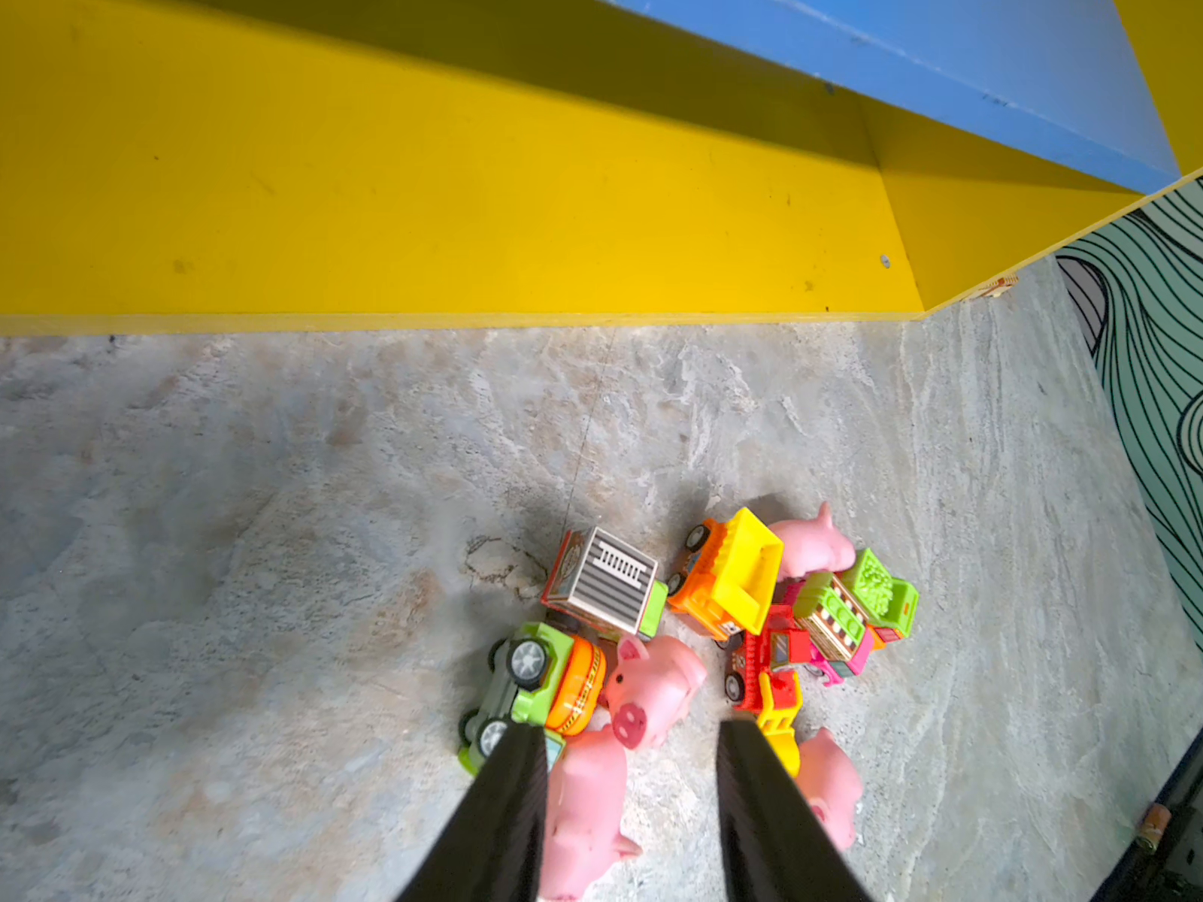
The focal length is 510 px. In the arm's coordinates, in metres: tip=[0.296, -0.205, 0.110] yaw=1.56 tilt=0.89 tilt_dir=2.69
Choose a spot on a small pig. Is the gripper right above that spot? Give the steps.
Small pig: pixel (828, 781)
Going straight down, the gripper lands at: (516, 700)
Offset right in the image ≈ 0.135 m
Offset up in the image ≈ -0.037 m
Image right, in the arm's axes = (cos(yaw), sin(yaw)) = (cos(1.56), sin(1.56)) = (0.011, 1.000)
Image up, in the arm's axes = (-sin(yaw), cos(yaw)) = (-1.000, 0.011)
Move = offset right × image right + offset up × image up = 0.135 × (0.011, 1.000) + (-0.037) × (-1.000, 0.011) = (0.038, 0.135) m
Goal = tip + move = (0.296, -0.205) + (0.038, 0.135) = (0.334, -0.070) m
Length of the move = √(0.038² + 0.135²) = 0.140 m
Lined up (within 0.02 m)? 0.140 ≥ 0.02, so no
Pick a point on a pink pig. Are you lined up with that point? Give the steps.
Pink pig: pixel (658, 674)
Going straight down, the gripper lands at: (516, 700)
Offset right in the image ≈ 0.049 m
Offset up in the image ≈ 0.006 m
Image right, in the arm's axes = (cos(yaw), sin(yaw)) = (cos(1.56), sin(1.56)) = (0.011, 1.000)
Image up, in the arm's axes = (-sin(yaw), cos(yaw)) = (-1.000, 0.011)
Move = offset right × image right + offset up × image up = 0.049 × (0.011, 1.000) + 0.006 × (-1.000, 0.011) = (-0.005, 0.049) m
Goal = tip + move = (0.296, -0.205) + (-0.005, 0.049) = (0.291, -0.156) m
Length of the move = √((-0.005)² + 0.049²) = 0.049 m
Lined up (within 0.02 m)? 0.049 ≥ 0.02, so no
